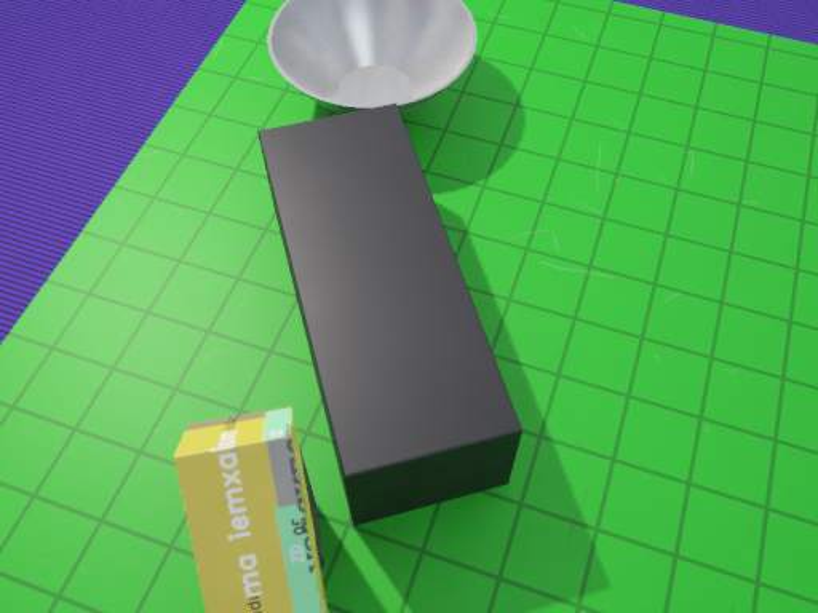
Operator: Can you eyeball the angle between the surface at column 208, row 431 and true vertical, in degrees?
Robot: 42
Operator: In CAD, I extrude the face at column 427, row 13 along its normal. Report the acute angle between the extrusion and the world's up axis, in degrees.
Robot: 53
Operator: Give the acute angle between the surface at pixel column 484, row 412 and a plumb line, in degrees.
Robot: 90
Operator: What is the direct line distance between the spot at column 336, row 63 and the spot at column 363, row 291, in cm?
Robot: 24
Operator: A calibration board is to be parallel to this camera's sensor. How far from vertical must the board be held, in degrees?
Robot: 57
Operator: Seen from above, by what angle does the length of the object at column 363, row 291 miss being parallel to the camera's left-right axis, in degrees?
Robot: 74
